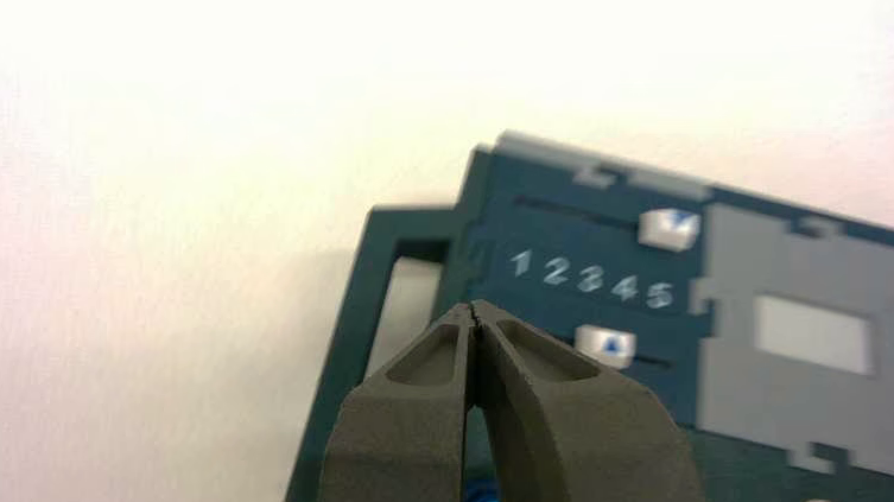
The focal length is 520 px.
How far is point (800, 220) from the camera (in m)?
0.234
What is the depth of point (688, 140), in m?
0.346
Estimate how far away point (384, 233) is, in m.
0.214
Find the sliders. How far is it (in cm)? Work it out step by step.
Location: (667, 229)
Edges: (665, 250), (672, 209)
Size in pixels = sqrt((672 - 665)^2 + (250 - 209)^2) = 42 px
Physical size: about 1.8 cm
Distance = focal length * physical size / size in pixels = 520 * 1.8 / 42 = 22.3 cm
